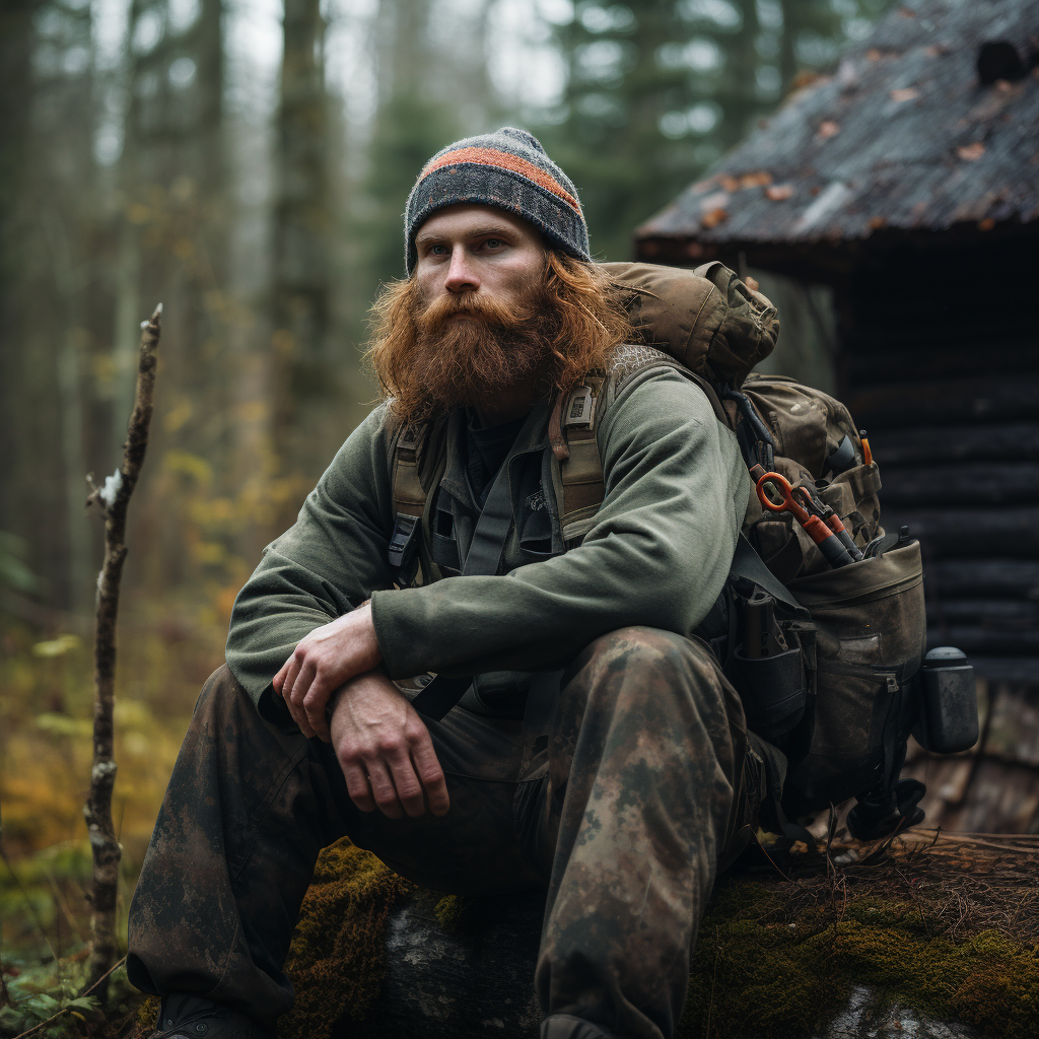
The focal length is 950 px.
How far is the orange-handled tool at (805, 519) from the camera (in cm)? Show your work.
Edges: (758, 475), (841, 566)
Actual size parallel to the image plane ≈ 32.2 cm
Size in pixels = √((841 - 758)² + (566 - 475)²) = 123 px
Distance from the camera = focal length × actual size / size in pixels = 950 × 32.2 / 123 = 248.7 cm
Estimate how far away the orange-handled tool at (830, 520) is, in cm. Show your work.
Edges: (793, 487), (861, 558)
Actual size parallel to the image plane ≈ 26.5 cm
Size in pixels = √((861 - 793)² + (558 - 487)²) = 98 px
Distance from the camera = focal length × actual size / size in pixels = 950 × 26.5 / 98 = 256.9 cm
